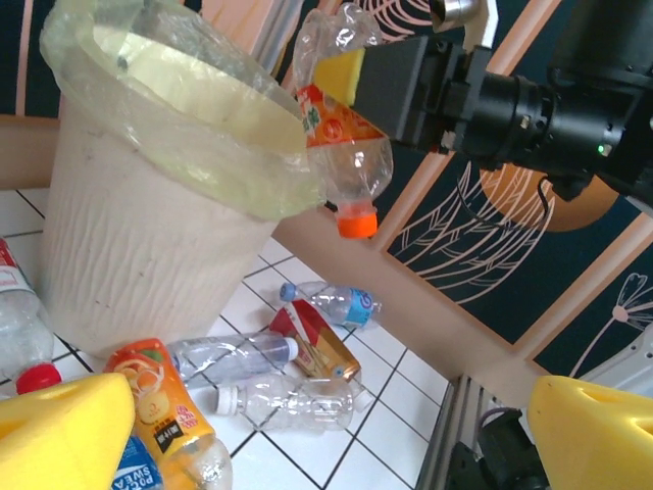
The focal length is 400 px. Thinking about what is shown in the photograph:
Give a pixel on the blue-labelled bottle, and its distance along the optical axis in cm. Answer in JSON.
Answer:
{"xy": [143, 470], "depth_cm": 31.7}

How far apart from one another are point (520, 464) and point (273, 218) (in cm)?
40.2

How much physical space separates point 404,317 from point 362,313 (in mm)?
186

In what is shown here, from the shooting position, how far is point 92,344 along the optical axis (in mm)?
434

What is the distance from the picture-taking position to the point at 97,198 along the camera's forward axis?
1.152ft

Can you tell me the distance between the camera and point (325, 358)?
1.828ft

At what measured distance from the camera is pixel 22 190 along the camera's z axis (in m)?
0.599

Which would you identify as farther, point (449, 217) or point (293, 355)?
point (449, 217)

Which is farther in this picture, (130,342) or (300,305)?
(300,305)

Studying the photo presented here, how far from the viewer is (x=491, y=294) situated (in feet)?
2.567

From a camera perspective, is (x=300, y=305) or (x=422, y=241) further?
(x=422, y=241)

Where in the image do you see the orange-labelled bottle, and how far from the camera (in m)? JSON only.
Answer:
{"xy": [153, 393], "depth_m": 0.380}

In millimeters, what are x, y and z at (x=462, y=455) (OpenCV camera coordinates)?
(207, 312, 600)

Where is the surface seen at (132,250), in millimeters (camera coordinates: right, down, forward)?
(-178, 3, 371)

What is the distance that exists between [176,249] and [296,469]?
0.934 ft

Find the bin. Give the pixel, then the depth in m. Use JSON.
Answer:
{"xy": [122, 235], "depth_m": 0.362}

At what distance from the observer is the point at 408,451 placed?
0.570 metres

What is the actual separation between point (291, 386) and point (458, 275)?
42.4cm

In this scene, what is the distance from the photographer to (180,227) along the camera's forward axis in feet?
1.182

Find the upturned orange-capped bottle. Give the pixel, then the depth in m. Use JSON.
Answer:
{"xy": [342, 143], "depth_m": 0.275}

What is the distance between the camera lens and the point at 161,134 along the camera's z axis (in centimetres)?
30.8
